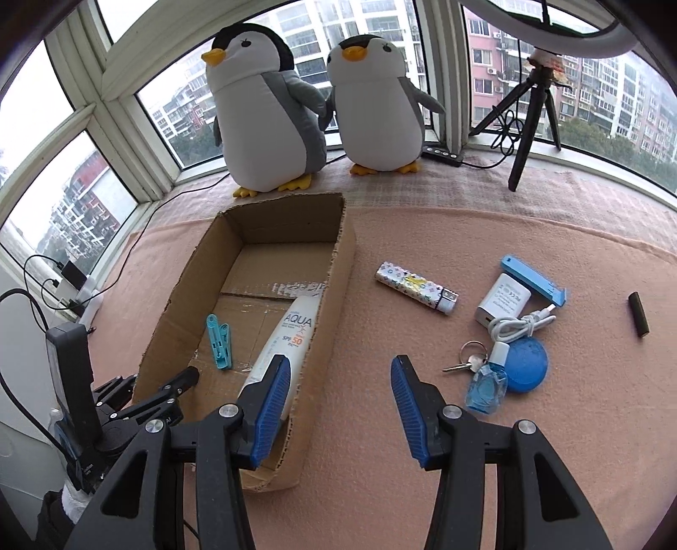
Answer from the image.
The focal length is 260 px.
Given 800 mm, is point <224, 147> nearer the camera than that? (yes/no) Yes.
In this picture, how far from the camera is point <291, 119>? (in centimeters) 31.2 cm.
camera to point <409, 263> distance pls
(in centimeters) 26.1 cm.
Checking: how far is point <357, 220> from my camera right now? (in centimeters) 31.3 cm.
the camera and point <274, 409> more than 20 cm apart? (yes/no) No.
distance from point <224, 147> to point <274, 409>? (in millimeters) 422 mm.
